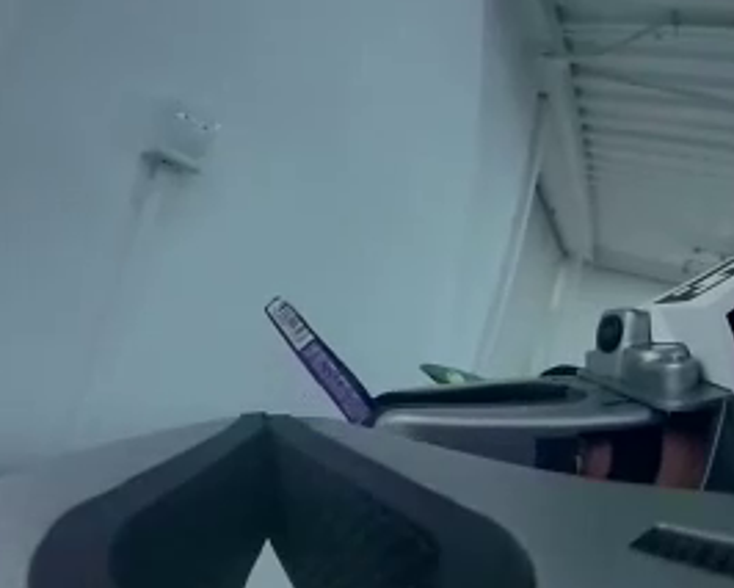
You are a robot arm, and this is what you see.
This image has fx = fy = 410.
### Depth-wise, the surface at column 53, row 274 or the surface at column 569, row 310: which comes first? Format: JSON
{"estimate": "surface at column 53, row 274"}

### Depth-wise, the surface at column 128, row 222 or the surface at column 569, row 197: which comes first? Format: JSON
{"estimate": "surface at column 128, row 222"}

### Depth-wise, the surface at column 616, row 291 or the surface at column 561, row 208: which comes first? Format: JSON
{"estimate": "surface at column 561, row 208"}

